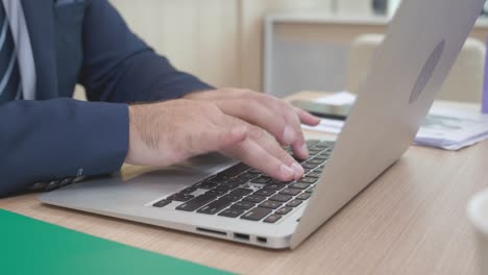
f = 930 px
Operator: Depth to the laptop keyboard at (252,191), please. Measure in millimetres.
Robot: 873 mm
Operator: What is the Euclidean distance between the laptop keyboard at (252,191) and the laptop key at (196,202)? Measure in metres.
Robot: 0.059 m
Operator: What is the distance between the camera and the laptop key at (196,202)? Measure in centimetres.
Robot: 84.5 cm
